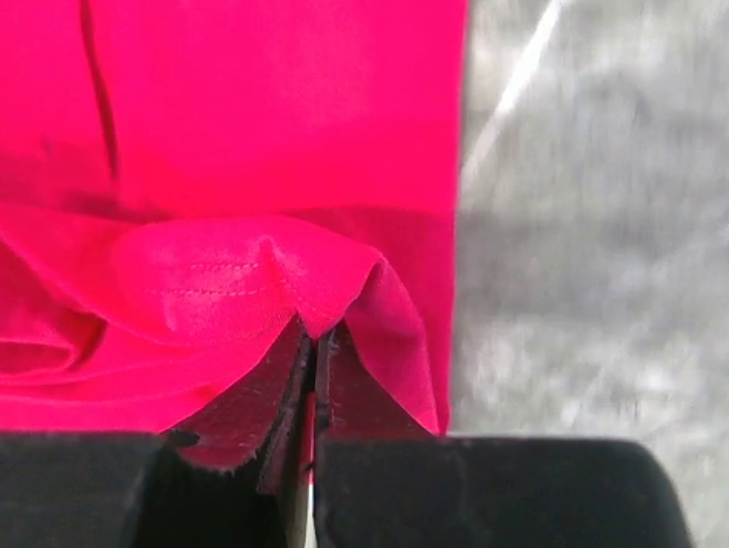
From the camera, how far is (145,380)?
18.0cm

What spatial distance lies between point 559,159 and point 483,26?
0.151 ft

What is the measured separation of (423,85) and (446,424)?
0.114 meters

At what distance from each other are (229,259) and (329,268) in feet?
0.104

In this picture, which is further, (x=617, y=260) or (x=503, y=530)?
(x=617, y=260)

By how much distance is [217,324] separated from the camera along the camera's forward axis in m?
0.159

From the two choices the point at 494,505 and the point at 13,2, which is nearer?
the point at 494,505

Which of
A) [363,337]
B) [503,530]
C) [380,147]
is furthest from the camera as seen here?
[380,147]

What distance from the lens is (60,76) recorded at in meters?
0.178

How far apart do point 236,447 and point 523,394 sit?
0.160 metres

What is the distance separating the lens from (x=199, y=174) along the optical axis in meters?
0.184

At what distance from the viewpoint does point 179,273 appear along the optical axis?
16.0 centimetres

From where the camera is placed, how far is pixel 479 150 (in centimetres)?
18.8

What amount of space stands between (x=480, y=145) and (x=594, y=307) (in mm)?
66

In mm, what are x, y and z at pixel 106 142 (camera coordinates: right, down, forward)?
(-81, -41, 185)

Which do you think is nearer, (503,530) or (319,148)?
(503,530)

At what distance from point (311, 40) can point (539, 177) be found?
81 millimetres

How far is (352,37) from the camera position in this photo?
172mm

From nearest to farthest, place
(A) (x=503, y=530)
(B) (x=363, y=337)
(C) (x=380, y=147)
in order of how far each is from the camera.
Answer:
(A) (x=503, y=530) < (B) (x=363, y=337) < (C) (x=380, y=147)

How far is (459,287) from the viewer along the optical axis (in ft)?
0.664

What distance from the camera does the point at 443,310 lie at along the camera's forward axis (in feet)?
0.646

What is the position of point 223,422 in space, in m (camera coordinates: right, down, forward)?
(-0.019, 0.020, 0.082)

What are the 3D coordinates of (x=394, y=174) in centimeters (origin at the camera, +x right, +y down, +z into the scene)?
(0.9, -3.0, 18.1)
